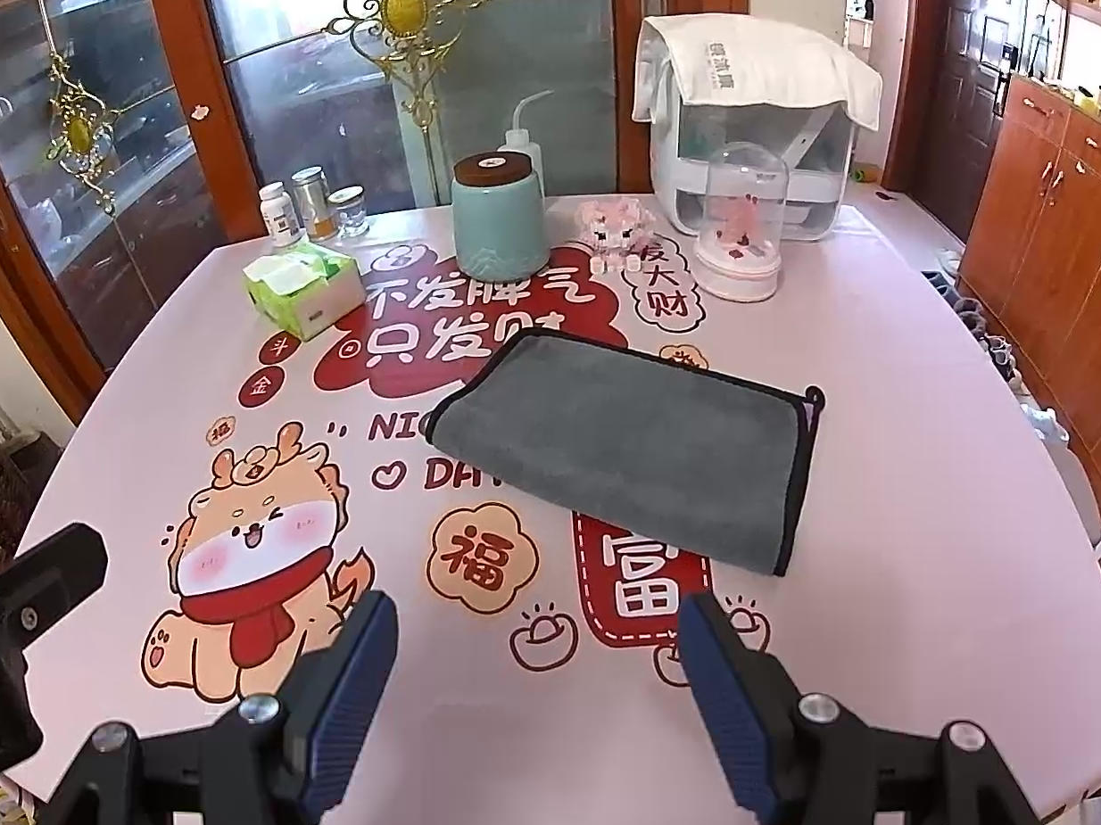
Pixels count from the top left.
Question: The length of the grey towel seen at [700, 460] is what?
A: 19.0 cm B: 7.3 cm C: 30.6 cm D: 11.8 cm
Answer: C

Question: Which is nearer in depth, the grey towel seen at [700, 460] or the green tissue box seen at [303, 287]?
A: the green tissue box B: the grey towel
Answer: B

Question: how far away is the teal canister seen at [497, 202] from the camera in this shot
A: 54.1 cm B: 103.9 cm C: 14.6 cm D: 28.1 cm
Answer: A

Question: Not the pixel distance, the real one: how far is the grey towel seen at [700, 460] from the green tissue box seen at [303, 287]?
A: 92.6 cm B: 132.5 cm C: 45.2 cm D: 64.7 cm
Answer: C

